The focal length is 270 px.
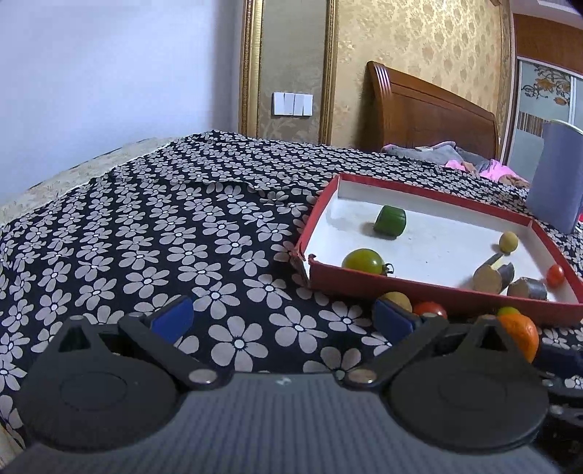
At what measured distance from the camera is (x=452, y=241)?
10.79 inches

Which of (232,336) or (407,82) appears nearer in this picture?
(232,336)

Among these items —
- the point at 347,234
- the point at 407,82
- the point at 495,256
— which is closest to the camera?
the point at 495,256

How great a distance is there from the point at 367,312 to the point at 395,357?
0.133 metres

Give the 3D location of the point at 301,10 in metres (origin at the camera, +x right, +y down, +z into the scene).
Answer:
(0.071, -0.863, 0.794)

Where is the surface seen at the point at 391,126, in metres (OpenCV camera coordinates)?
(0.513, -0.502, 1.144)

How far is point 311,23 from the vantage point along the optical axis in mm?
839

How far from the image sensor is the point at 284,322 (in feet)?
0.548

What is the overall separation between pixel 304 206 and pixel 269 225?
0.175ft

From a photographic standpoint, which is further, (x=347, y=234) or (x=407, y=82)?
(x=407, y=82)

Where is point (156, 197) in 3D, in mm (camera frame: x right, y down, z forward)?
(-174, -49, 344)

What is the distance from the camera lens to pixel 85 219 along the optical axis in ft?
0.924

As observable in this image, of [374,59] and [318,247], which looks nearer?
[318,247]

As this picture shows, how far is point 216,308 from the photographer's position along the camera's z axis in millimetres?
170

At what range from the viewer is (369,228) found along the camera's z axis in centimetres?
29.1

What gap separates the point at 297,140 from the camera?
1.052 metres

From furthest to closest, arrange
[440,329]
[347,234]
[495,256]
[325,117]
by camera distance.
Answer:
[325,117], [347,234], [495,256], [440,329]

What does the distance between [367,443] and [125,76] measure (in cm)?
101.3

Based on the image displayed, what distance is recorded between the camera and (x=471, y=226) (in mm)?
304

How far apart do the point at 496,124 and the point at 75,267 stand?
292.3cm

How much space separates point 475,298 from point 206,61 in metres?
1.030

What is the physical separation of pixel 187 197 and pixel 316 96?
2.841ft

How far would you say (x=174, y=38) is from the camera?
71.4 cm
